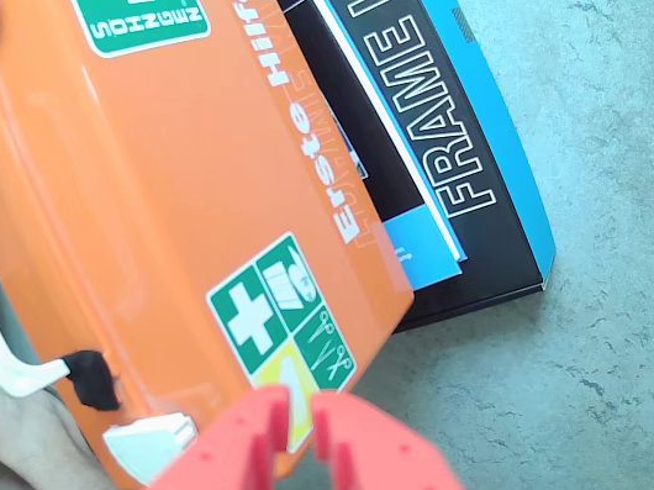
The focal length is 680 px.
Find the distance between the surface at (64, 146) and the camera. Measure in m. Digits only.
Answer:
0.138
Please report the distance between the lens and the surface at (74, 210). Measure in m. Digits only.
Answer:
0.140
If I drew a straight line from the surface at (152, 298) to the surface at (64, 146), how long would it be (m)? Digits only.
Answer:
0.040
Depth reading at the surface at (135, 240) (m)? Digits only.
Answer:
0.143
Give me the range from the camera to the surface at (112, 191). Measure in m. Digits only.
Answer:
0.140
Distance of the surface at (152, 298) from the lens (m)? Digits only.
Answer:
0.147
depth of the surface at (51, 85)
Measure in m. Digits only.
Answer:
0.135
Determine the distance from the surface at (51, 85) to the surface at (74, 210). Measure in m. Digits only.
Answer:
0.029
